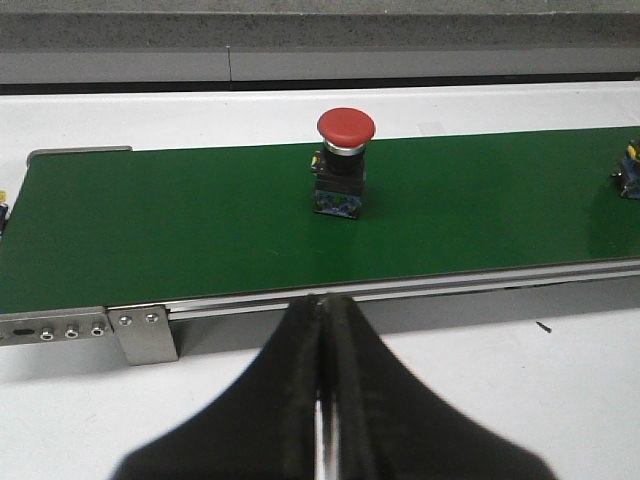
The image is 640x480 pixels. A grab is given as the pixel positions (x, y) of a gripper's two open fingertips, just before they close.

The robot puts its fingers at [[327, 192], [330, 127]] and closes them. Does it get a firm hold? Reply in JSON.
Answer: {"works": true}

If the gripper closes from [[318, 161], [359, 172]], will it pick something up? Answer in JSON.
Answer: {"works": false, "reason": "too_narrow"}

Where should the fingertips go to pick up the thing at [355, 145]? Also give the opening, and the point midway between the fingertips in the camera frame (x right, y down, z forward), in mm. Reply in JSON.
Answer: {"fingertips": [[300, 154], [383, 162]], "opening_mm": 60, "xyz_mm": [15, -44, 349]}

